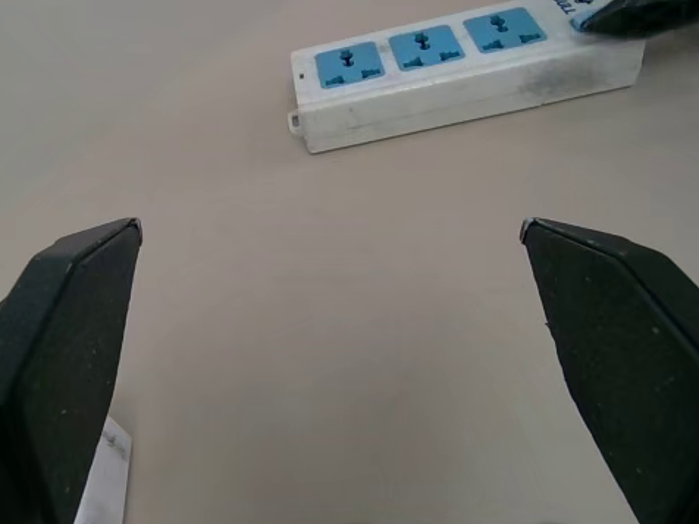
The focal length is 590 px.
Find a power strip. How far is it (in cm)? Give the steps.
Position in the image: (514, 55)
Edges: (298, 103), (600, 36)
Size in the image = sqrt((600 - 298)**2 + (103 - 36)**2) = 309 px
True size ~ 14.8 cm
Depth = focal length * true size / size in the image = 590 * 14.8 / 309 = 28.3 cm
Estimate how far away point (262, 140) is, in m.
0.33
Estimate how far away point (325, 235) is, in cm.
27.1
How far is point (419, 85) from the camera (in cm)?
28.4
